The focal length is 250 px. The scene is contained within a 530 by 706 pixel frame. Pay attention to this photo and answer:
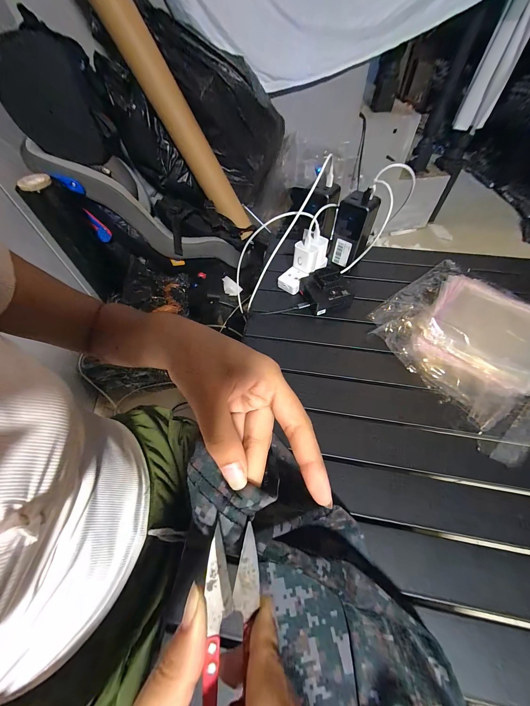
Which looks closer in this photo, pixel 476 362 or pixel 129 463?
pixel 129 463

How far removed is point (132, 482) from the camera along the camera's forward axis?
28.8cm

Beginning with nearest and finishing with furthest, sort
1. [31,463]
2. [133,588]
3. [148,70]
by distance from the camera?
[31,463]
[133,588]
[148,70]

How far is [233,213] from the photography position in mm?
840

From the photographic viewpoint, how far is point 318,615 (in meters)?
0.236

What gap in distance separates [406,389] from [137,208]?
2.689 ft

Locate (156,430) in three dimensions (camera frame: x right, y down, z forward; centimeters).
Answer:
(-16.8, 11.9, 38.4)

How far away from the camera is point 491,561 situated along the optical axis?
0.841ft

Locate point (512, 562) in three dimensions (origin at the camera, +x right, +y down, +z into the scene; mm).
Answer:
(252, 214, 253)

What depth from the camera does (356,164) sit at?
1.071 meters

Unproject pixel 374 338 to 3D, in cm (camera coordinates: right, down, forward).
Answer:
(17.7, -2.4, 40.2)

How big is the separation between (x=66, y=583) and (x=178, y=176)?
3.159 feet

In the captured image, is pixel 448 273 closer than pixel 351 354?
No

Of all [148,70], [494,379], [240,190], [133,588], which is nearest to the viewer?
[133,588]

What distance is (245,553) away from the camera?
0.408 feet

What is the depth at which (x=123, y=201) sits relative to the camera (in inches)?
27.35

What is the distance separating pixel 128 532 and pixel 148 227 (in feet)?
2.570

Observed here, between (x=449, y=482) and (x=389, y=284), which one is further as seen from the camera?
(x=389, y=284)

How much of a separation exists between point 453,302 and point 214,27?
0.986 metres

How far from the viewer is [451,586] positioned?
0.246m

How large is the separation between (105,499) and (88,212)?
2.812 feet

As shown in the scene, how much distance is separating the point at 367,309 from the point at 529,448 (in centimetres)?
28.0

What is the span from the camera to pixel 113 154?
2.129 ft
